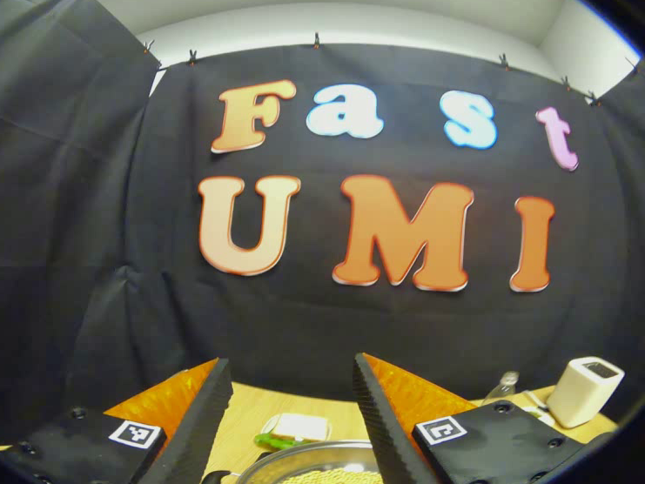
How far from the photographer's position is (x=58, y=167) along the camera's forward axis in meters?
0.44

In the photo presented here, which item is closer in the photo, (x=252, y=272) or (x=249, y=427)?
(x=249, y=427)

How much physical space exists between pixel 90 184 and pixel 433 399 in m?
0.89

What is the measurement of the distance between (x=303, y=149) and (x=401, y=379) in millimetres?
690

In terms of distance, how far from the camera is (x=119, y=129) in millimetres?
669

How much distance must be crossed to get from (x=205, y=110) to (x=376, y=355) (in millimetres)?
998

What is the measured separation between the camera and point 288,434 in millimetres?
401

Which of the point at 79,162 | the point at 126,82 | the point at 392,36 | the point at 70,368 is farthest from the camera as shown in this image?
the point at 392,36

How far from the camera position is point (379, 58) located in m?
0.73

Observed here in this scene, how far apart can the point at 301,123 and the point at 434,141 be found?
0.38m

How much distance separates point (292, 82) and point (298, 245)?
60.2 centimetres

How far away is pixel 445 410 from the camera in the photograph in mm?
80

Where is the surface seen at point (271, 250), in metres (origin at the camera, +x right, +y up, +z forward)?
(-0.128, -0.024, 0.678)

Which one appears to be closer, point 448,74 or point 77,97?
point 77,97

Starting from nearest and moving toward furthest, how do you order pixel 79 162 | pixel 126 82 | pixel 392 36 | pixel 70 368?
1. pixel 70 368
2. pixel 79 162
3. pixel 126 82
4. pixel 392 36

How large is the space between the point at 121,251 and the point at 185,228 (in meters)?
0.23

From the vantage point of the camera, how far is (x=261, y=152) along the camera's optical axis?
0.72 m

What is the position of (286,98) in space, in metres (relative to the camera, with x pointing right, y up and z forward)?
(-0.095, 0.500, 0.738)

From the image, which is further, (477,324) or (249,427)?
(477,324)

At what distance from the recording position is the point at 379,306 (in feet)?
2.09

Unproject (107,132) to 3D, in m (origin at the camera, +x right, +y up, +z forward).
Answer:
(-0.673, 0.400, 0.613)

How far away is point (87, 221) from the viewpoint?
557mm

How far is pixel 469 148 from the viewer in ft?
2.08
